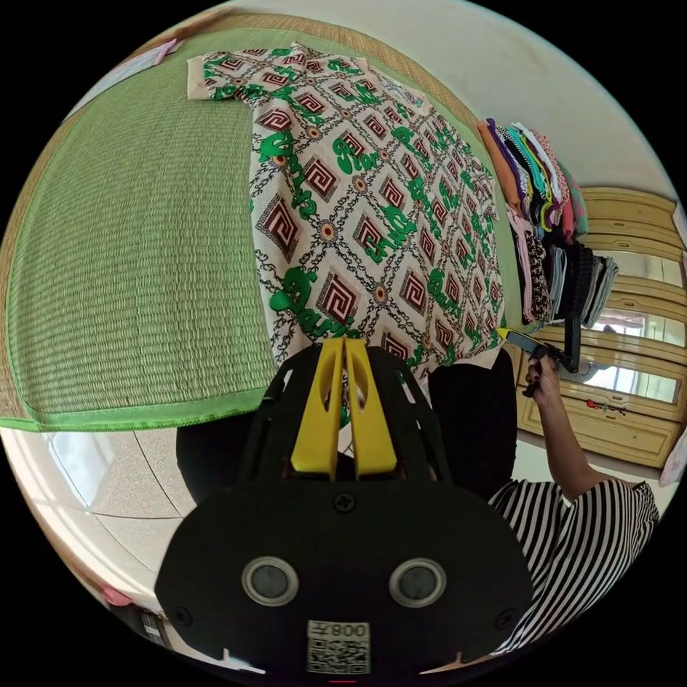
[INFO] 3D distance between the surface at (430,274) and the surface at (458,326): 11.4 cm
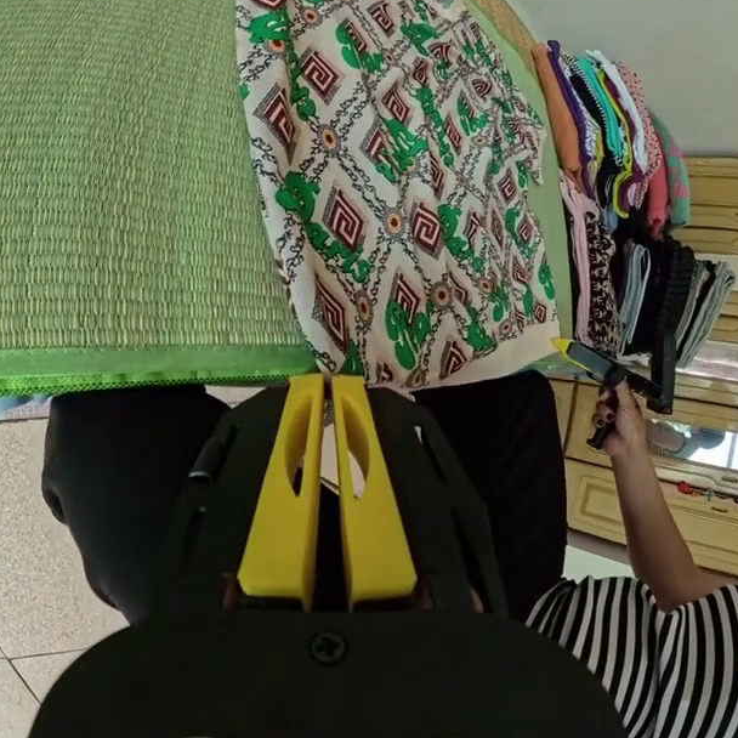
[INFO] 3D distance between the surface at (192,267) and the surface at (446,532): 19.1 cm
